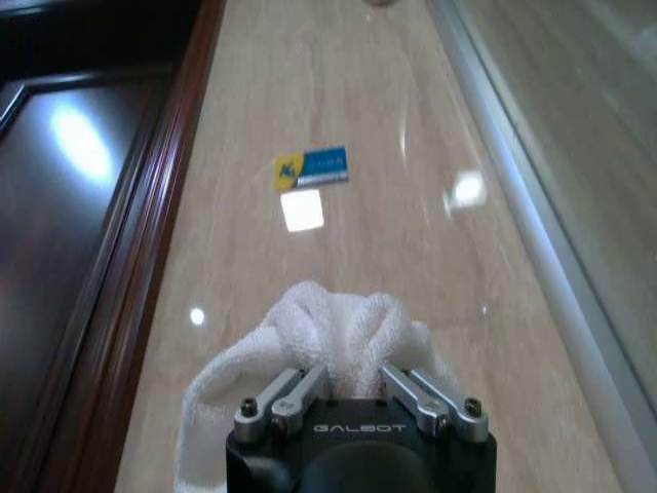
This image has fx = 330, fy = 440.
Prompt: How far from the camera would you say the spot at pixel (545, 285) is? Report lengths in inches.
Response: 16.4 in.

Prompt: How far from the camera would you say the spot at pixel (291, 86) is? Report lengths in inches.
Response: 27.1 in.

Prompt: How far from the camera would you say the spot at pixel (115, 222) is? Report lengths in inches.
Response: 27.0 in.

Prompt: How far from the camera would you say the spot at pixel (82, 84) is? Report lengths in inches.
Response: 38.1 in.

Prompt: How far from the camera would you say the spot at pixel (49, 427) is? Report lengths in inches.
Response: 19.4 in.

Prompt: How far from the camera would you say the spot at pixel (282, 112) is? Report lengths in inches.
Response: 25.7 in.

